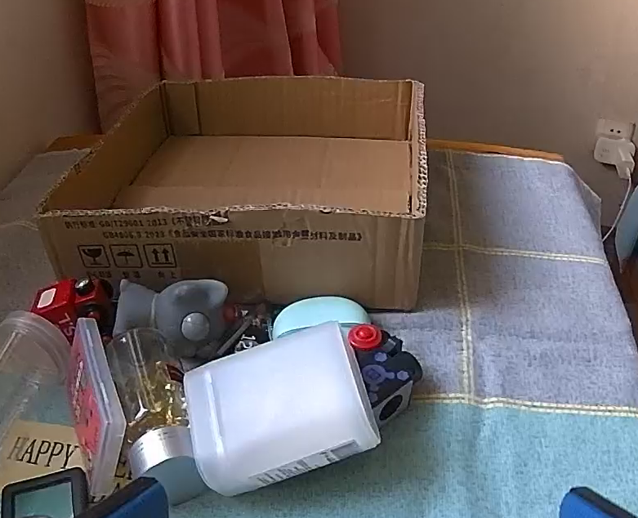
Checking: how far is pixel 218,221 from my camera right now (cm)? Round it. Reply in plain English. Pixel 218,221 appears at a camera distance of 36 centimetres.
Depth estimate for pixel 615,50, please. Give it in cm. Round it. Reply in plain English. Measured from the camera, pixel 615,50 is 112 centimetres away.
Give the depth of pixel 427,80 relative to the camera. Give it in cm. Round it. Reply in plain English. Pixel 427,80 sits 123 centimetres from the camera.
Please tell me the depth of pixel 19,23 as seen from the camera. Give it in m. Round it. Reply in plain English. Relative to the camera, pixel 19,23 sits at a depth of 0.57 metres.
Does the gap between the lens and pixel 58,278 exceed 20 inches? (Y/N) N
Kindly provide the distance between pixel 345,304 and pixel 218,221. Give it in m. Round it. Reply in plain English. The actual distance between pixel 345,304 and pixel 218,221 is close to 0.09 metres.
